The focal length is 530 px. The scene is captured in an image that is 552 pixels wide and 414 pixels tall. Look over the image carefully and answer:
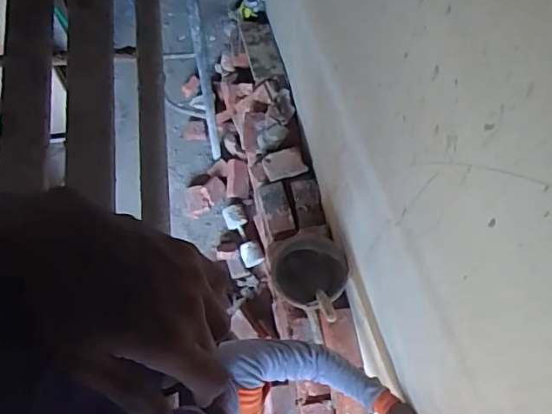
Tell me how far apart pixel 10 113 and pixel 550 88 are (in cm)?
73.7

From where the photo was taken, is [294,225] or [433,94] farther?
[294,225]

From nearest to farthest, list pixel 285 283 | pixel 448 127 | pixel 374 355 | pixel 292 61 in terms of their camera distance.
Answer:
1. pixel 448 127
2. pixel 374 355
3. pixel 285 283
4. pixel 292 61

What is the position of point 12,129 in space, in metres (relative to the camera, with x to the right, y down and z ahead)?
(-0.400, -0.118, 0.807)

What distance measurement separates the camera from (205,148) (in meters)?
2.635

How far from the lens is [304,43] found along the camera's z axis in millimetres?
1965

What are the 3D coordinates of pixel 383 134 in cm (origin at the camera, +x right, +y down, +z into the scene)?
(23.3, -15.8, 115.1)

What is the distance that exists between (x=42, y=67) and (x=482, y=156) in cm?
65.2

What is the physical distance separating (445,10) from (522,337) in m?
0.468

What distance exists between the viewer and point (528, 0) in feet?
1.858

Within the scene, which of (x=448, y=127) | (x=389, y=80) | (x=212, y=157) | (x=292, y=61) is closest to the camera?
(x=448, y=127)

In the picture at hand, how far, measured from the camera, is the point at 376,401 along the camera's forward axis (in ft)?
4.290

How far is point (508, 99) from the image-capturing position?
2.102 feet

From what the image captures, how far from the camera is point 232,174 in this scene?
100.59 inches

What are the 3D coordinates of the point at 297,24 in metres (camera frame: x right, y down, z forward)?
(0.078, -0.668, 1.943)

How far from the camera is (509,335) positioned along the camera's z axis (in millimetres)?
743

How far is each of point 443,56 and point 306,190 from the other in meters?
1.216

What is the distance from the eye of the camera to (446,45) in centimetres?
77.1

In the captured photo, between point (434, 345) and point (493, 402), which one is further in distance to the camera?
point (434, 345)

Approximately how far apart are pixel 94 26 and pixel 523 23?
0.645 meters

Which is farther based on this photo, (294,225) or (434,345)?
(294,225)

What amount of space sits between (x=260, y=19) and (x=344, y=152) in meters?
1.265

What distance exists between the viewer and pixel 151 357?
0.945 feet
